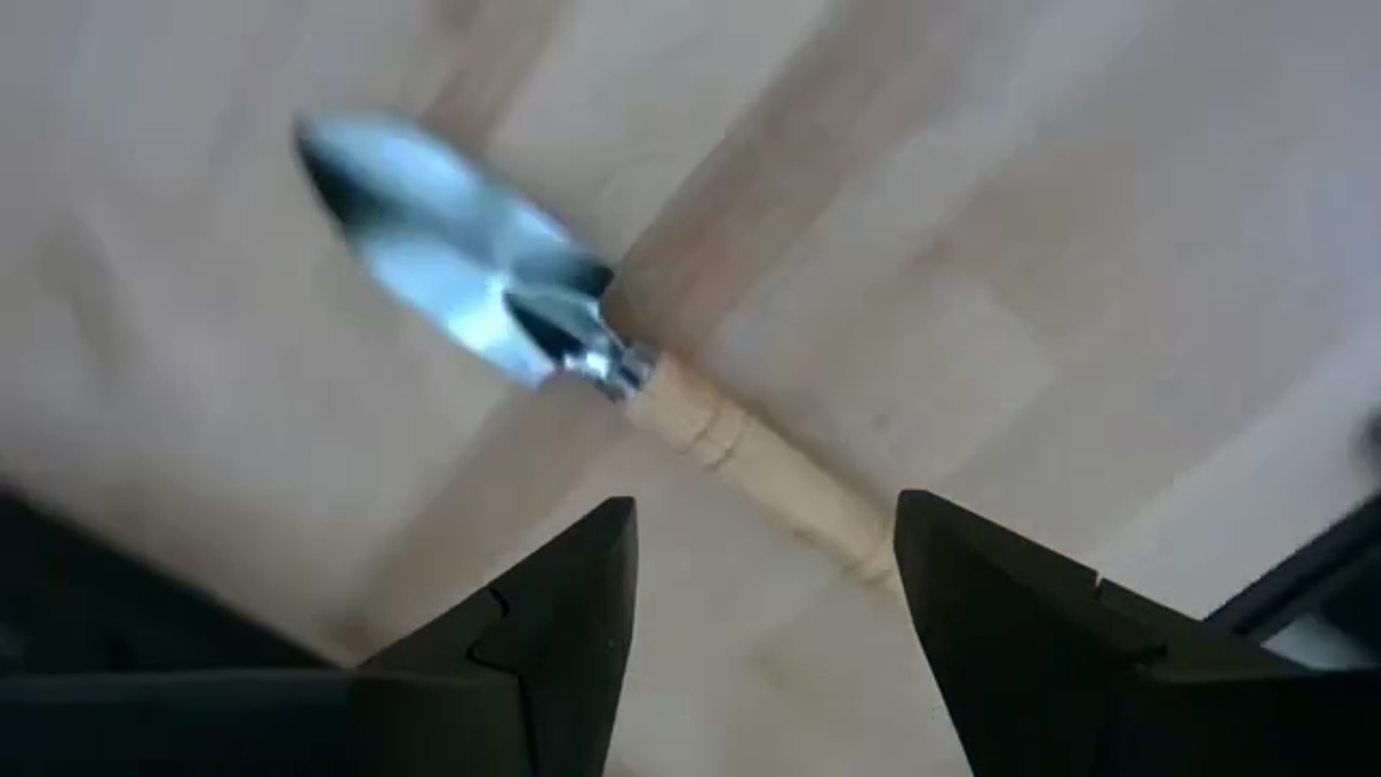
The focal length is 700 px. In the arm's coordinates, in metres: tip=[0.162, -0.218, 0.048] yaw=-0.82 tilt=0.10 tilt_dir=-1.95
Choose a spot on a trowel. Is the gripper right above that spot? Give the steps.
Trowel: pixel (540, 303)
Spot straight below the gripper: (729, 370)
Offset right in the image ≈ -0.042 m
Offset up in the image ≈ 0.018 m
Image right, in the arm's axes = (cos(yaw), sin(yaw)) = (cos(-0.82), sin(-0.82)) = (0.682, -0.731)
Image up, in the arm's axes = (-sin(yaw), cos(yaw)) = (0.731, 0.682)
Move = offset right * image right + offset up * image up = -0.042 * (0.682, -0.731) + 0.018 * (0.731, 0.682) = (-0.015, 0.043) m
New position = tip + move = (0.162, -0.218) + (-0.015, 0.043) = (0.147, -0.175) m
Length of the move = sqrt((-0.015)^2 + 0.043^2) = 0.046 m
Lined up (within 0.02 m)? 0.046 >= 0.02, so no
